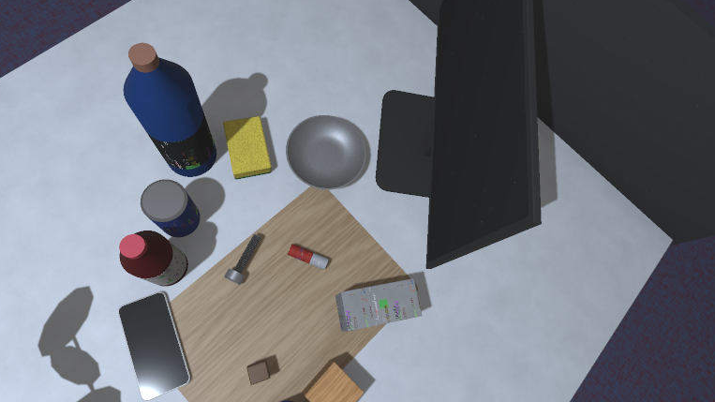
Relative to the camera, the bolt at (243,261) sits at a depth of 74.8 centimetres.
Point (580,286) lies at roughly 86.1 centimetres from the camera.
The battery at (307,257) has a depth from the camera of 76.7 centimetres.
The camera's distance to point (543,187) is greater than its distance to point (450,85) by 18.2 centimetres.
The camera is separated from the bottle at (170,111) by 57.2 centimetres.
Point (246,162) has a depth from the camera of 78.4 centimetres.
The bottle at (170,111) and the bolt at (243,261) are 28.5 centimetres apart.
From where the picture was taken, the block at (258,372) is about 68.6 centimetres away.
